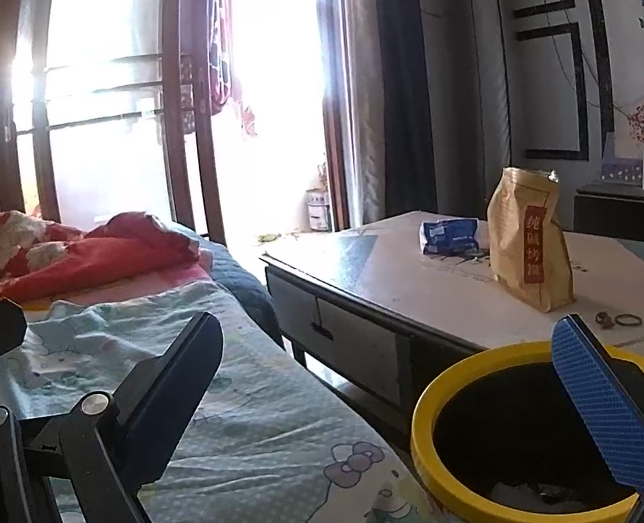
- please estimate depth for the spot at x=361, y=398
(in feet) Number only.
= 3
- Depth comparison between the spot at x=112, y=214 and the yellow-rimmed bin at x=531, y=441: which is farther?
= spot at x=112, y=214
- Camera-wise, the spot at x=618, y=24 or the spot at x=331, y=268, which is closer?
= spot at x=331, y=268
